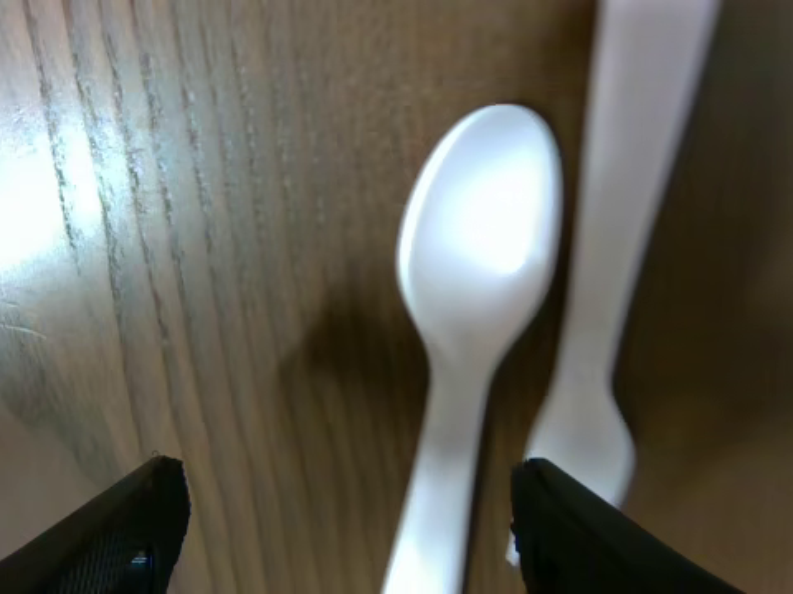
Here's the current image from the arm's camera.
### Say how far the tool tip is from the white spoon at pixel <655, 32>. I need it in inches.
4.4 inches.

